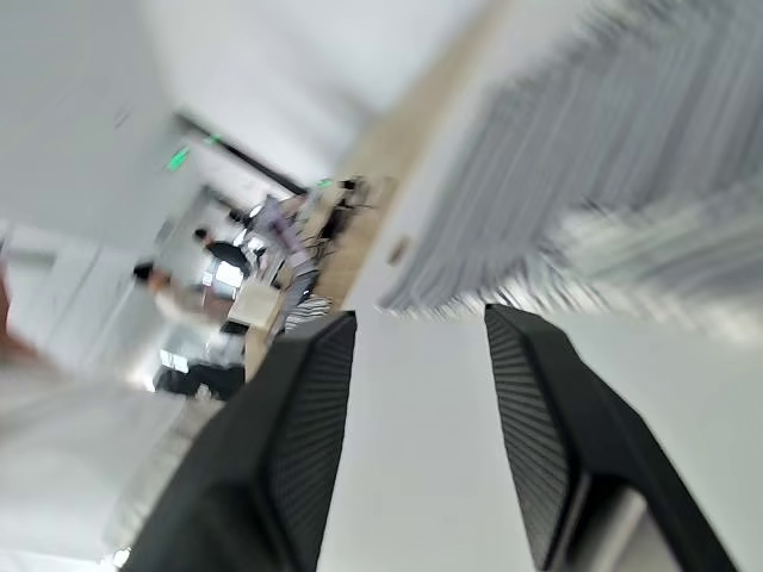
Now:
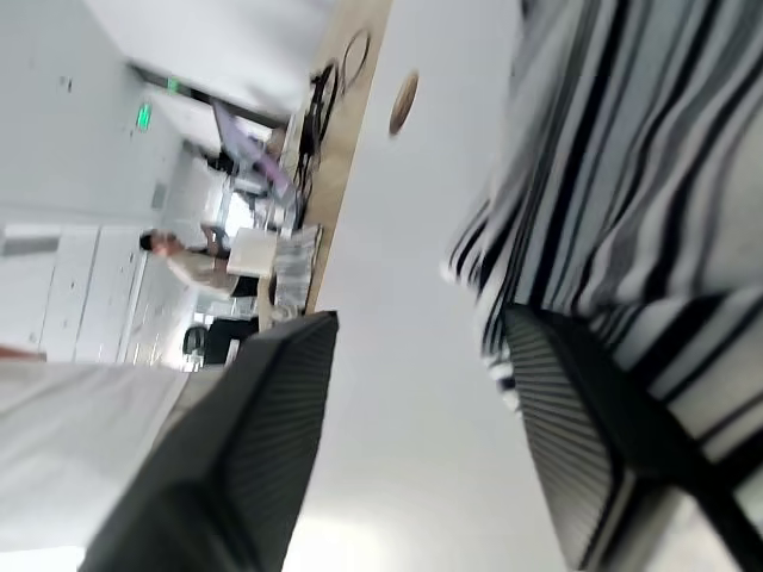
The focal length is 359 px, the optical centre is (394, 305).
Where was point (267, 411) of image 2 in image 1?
on the gripper
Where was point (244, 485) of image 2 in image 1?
on the gripper
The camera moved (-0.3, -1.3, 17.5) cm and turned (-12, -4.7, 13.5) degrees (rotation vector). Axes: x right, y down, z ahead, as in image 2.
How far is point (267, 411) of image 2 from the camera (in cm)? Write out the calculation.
Same point in image 1: it moves with the camera, so can't triangulate
Estimated depth ≈ 6.5 cm
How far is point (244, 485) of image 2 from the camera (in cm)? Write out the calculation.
Same point in image 1: it moves with the camera, so can't triangulate
Estimated depth ≈ 5.8 cm
